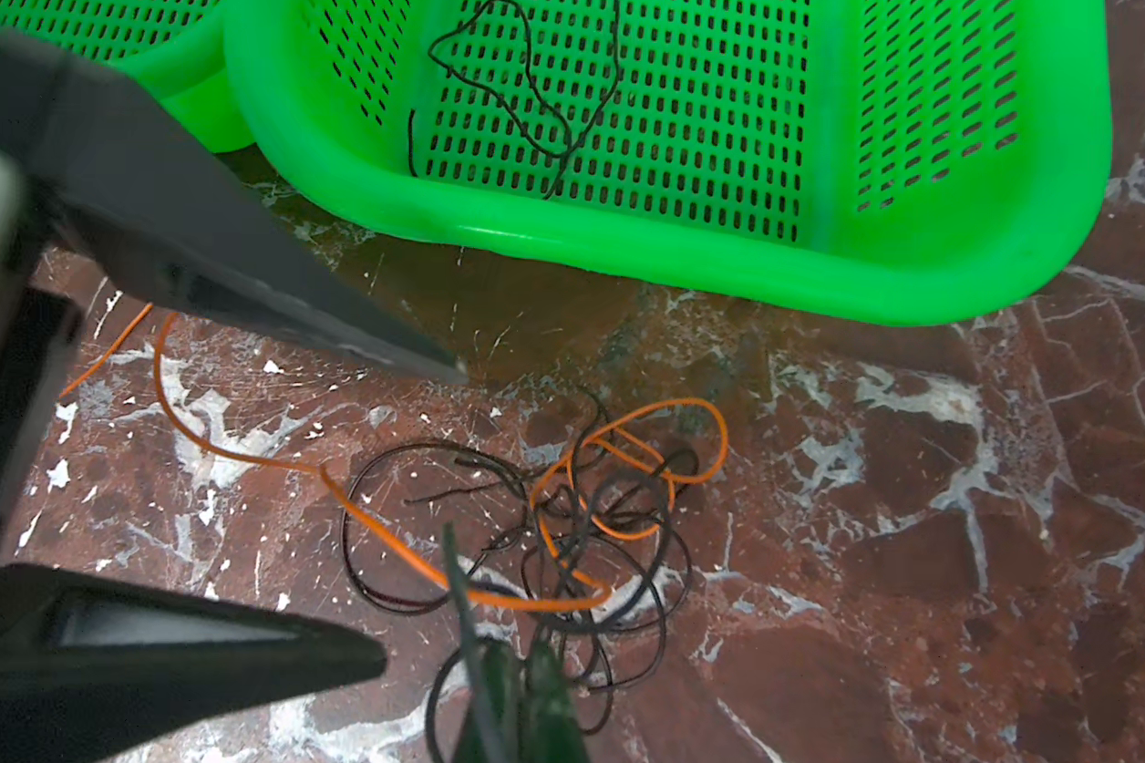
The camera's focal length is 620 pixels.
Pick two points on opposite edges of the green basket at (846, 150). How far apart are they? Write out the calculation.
Physical size ≈ 26.6 cm
Edges: (227, 44), (1104, 44)
Apparent size = 1104 - 227 = 877 px
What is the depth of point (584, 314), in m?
0.27
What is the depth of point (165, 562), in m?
0.25
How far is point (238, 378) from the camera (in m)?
0.27
